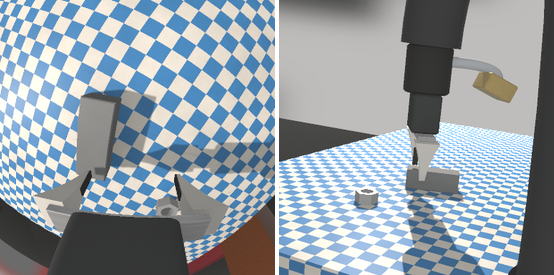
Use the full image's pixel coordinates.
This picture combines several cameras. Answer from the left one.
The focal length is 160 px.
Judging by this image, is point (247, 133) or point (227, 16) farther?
point (247, 133)

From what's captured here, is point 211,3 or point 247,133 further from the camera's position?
point 247,133

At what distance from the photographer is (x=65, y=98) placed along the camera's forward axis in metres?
0.146

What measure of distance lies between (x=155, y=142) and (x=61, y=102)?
0.105 m

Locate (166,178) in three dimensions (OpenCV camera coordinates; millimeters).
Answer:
(33, 47, 173)

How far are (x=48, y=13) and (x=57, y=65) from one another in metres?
0.063

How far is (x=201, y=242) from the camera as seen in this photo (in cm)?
22.6

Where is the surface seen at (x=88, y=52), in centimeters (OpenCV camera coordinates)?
(-4.6, -7.8, 12.8)

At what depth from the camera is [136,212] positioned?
7.79 inches

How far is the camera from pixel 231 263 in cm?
72.5

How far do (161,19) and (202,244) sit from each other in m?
0.339

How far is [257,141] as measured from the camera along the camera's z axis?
14.9 cm

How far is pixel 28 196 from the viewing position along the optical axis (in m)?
0.207

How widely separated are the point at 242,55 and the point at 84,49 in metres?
0.152

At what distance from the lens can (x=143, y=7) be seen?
0.357 ft

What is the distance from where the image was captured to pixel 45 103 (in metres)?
0.148
